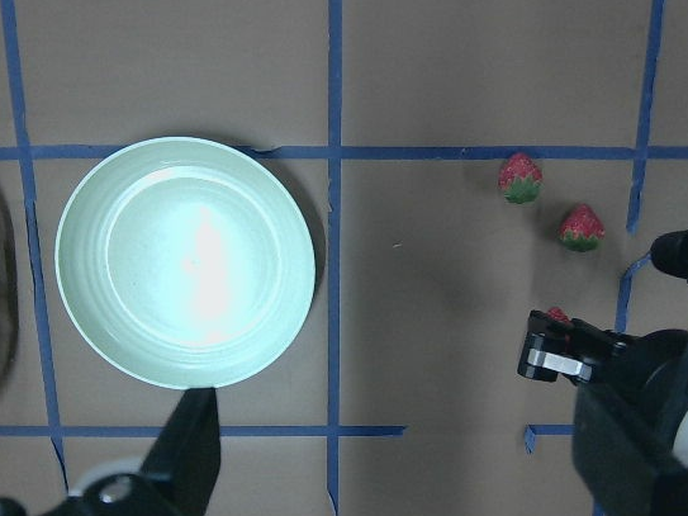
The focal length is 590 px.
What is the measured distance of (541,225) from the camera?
46.7 centimetres

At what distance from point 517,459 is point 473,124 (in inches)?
11.38

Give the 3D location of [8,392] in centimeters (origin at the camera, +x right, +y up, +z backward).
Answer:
(-28.1, -11.2, -49.8)

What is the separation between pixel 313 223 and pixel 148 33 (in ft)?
0.603

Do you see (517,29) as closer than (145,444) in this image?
Yes

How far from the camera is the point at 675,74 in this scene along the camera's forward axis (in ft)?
1.446

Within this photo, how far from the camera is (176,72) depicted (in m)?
0.440

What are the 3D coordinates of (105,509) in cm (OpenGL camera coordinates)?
(-3.8, -4.0, -9.4)

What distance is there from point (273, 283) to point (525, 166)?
210 mm

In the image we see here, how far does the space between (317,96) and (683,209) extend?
11.84 inches

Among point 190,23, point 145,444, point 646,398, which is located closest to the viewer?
point 646,398

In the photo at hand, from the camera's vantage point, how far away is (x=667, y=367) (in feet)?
0.925

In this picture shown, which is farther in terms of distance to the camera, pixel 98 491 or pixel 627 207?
pixel 627 207

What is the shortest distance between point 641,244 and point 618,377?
0.212m

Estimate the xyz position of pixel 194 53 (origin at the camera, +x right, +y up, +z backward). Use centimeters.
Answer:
(-11.0, 15.0, -43.7)

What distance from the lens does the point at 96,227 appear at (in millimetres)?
454

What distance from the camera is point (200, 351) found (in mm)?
478

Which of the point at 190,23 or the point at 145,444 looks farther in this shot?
the point at 145,444

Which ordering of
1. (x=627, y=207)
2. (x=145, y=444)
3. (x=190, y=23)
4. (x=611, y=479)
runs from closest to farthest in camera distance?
(x=611, y=479) < (x=190, y=23) < (x=627, y=207) < (x=145, y=444)

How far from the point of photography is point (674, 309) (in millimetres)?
483

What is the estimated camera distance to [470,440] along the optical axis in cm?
50.9

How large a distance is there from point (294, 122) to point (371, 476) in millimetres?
307

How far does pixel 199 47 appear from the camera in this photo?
1.431ft
